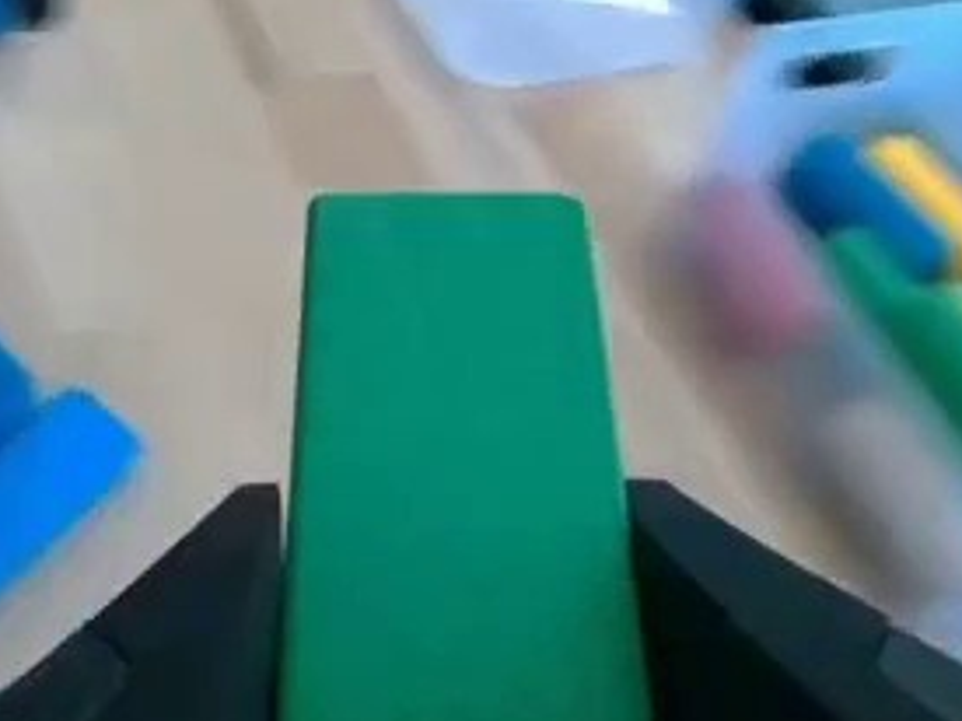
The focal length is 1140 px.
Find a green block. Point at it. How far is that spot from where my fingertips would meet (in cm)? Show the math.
Where the fingertips would meet: at (441, 558), depth ~ 10.9 cm
Green block: at (439, 526), depth ~ 9.8 cm
Ahead = object depth - fingertip depth = 9.8 - 10.9 = -1.1 cm
Right of the fingertips ~ -0.1 cm
Down from the fingertips ~ -0.5 cm
Straight-line distance = sqrt(ahead**2 + right**2 + down**2) = sqrt((-1.1)**2 + (-0.1)**2 + (-0.5)**2) = 1.2 cm
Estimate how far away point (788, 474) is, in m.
0.358
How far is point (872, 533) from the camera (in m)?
0.340
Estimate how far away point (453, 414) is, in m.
0.105
